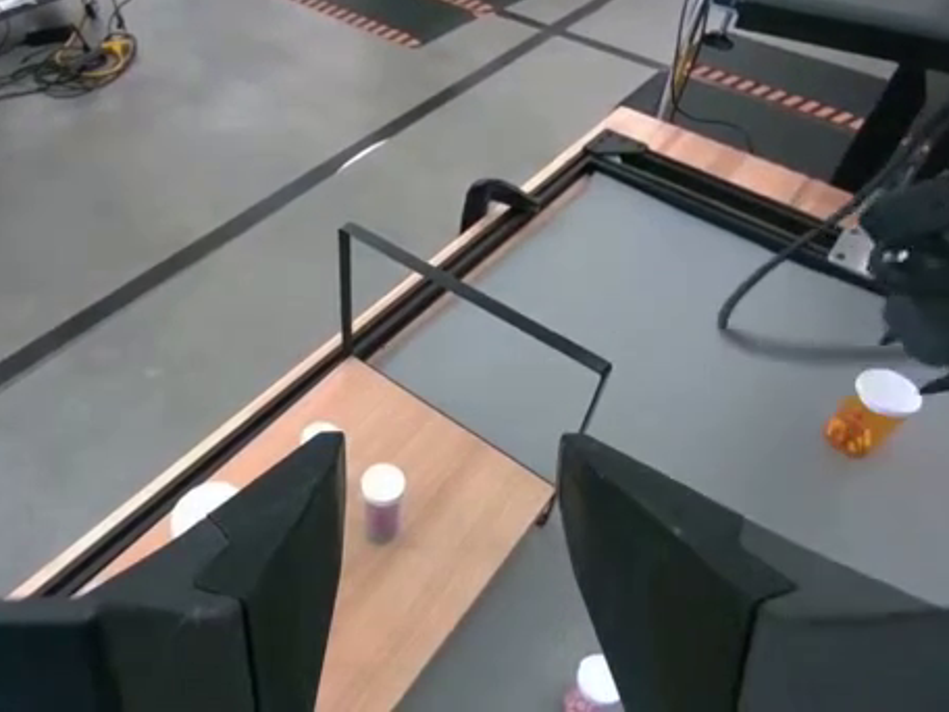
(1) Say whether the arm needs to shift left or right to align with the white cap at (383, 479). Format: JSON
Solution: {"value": "left"}
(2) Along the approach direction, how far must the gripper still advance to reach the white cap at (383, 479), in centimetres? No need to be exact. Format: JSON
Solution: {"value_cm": 27}
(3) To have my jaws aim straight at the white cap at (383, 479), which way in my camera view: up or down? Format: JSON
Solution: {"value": "down"}
